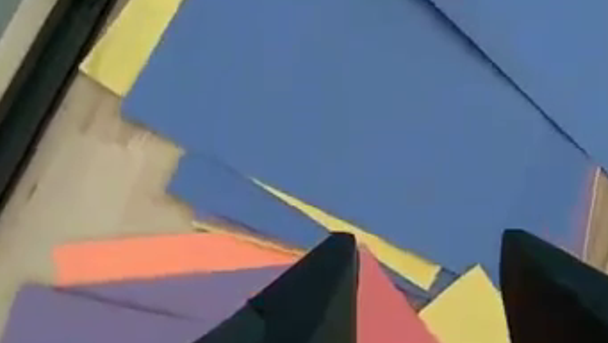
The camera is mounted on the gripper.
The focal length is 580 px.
Depth to the surface at (x=537, y=245), please.

It's about 0.093 meters away.

Measure how far the surface at (x=220, y=72) and the surface at (x=569, y=295) are from each other.

approx 0.288 meters

Give me the range from the camera to the surface at (x=569, y=295).

The surface at (x=569, y=295) sits about 0.073 meters away.

So how far away from us is the surface at (x=220, y=72) in this picture?

Roughly 0.339 meters from the viewpoint.

